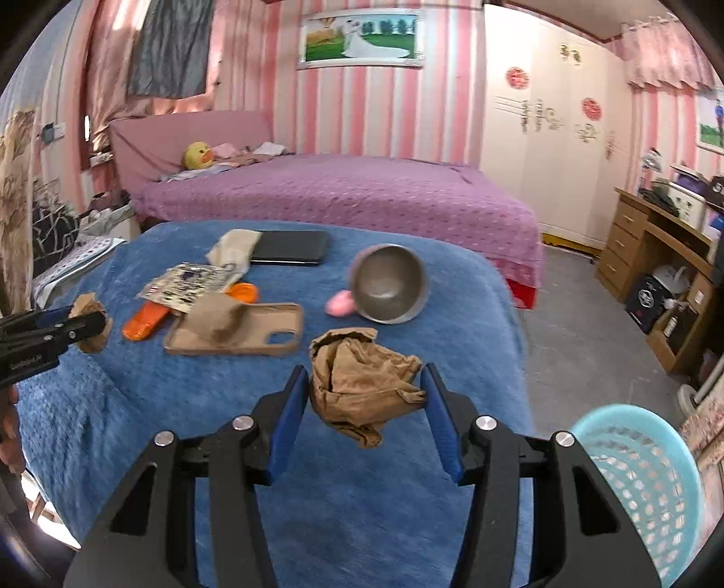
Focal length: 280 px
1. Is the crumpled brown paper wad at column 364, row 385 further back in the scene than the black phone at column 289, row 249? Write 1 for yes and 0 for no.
0
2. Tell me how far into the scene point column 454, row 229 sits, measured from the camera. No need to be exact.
37 inches or so.
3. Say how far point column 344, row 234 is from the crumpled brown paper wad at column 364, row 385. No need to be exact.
Around 15 inches.
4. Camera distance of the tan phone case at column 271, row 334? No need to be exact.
11 inches from the camera.
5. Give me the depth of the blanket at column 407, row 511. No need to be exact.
5 inches from the camera.
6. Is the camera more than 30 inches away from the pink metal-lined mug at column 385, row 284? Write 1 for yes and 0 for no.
0
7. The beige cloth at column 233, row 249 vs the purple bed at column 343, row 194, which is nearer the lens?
The beige cloth is in front.
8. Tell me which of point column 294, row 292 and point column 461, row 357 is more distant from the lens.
I'd go with point column 294, row 292.
